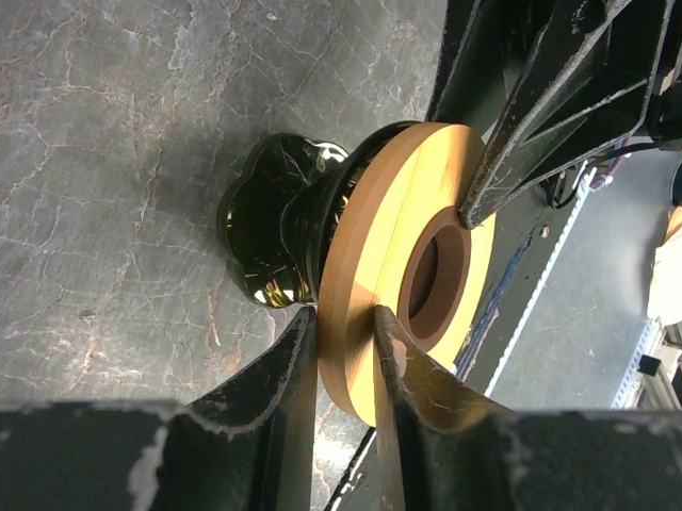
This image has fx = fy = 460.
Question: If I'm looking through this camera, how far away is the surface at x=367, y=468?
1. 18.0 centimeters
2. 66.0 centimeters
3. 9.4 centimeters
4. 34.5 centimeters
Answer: 4.

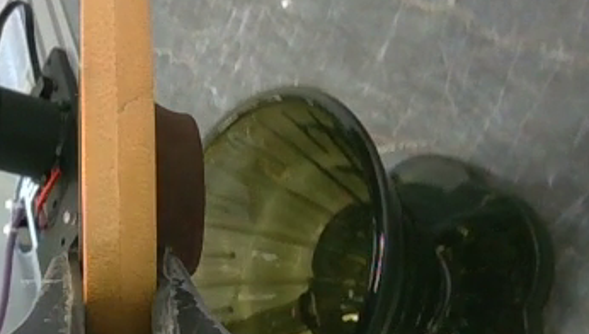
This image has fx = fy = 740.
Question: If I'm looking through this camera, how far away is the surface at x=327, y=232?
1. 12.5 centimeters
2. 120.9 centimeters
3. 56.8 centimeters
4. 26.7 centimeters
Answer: 4.

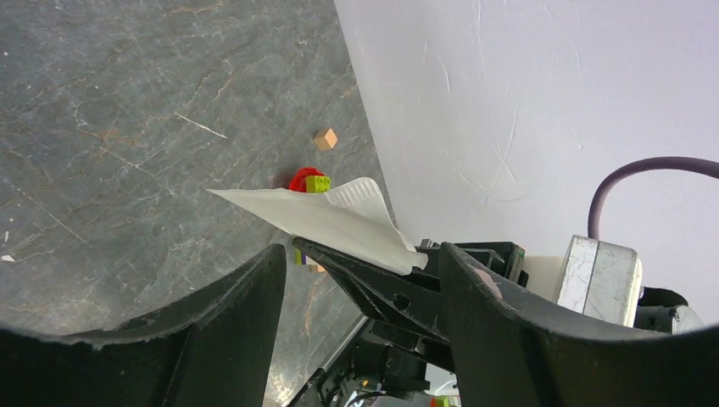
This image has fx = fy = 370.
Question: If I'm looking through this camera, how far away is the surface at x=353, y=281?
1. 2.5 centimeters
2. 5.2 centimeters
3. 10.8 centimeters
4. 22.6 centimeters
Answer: 4.

